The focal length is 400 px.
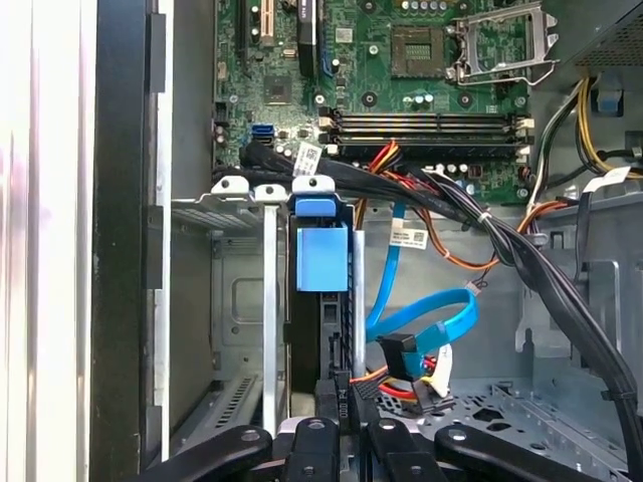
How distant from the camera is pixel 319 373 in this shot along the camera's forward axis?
0.169m

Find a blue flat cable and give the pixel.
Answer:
[461, 322]

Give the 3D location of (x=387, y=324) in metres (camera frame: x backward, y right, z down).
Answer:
(-0.218, 0.037, 0.043)

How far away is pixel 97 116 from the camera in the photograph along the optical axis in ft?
0.483

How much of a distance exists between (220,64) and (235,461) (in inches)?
11.41

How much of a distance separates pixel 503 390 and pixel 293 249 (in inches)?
9.47

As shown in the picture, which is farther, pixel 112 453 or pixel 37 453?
pixel 37 453

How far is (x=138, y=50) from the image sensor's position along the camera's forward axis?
14.8 centimetres

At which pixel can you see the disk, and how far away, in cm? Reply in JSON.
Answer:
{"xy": [322, 261], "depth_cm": 16.5}

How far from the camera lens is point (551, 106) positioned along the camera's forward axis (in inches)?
12.59

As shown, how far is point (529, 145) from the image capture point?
0.952 ft

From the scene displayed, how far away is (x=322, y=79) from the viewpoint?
31.0 centimetres

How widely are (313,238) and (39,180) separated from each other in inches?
11.05

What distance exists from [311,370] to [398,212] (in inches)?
5.20

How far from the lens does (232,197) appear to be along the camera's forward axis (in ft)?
0.567

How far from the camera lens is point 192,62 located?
0.807ft

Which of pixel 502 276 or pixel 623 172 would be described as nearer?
pixel 623 172

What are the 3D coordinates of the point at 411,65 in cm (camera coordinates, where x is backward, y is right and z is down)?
(-31.0, 7.2, -14.1)

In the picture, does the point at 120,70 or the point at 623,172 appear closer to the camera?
the point at 120,70
